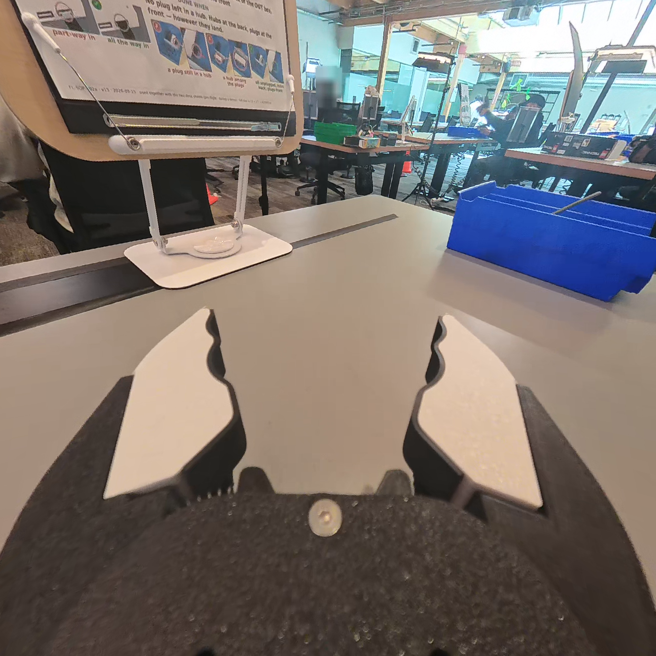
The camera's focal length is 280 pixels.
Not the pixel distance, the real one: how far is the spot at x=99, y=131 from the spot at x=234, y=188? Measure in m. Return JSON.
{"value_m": 3.87}
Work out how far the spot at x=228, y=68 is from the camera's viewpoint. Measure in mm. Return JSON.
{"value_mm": 328}
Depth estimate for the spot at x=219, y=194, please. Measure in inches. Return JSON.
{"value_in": 132}
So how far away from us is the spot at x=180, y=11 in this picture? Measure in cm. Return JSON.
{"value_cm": 28}
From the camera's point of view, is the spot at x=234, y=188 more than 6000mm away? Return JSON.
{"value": false}
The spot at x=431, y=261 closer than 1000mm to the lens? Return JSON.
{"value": true}
